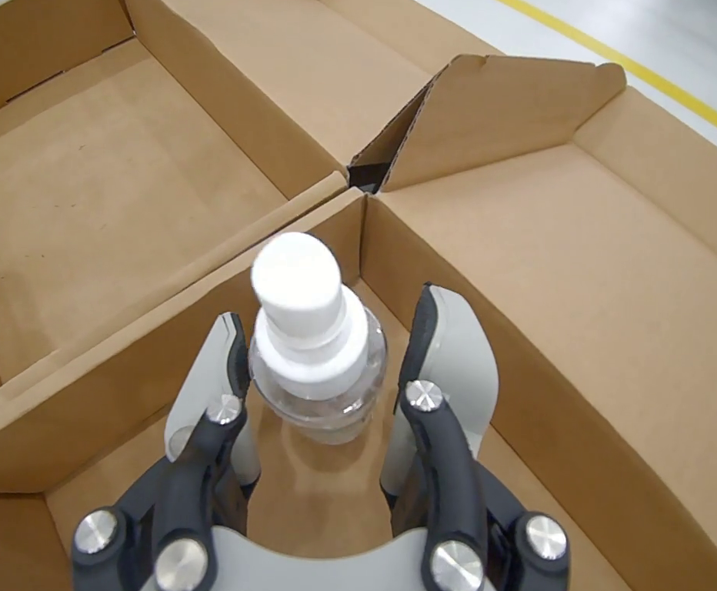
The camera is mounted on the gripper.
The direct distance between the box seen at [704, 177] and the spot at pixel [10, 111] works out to 0.541 m.
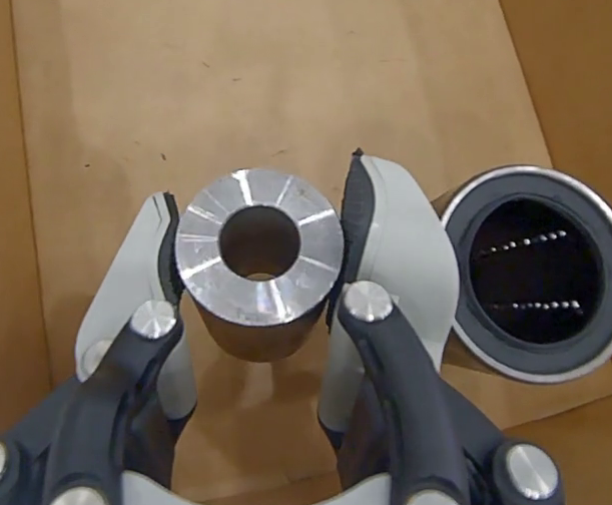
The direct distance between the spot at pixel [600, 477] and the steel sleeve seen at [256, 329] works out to 0.107 m.
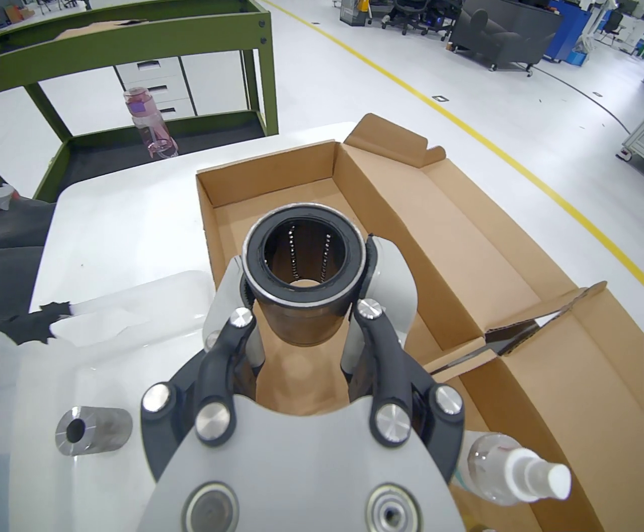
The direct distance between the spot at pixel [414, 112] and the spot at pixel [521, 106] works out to 1.193 m.
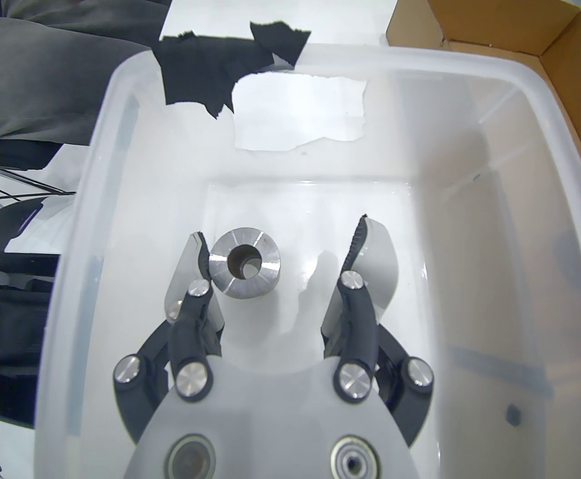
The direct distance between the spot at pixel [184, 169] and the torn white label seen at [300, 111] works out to 0.097 m.
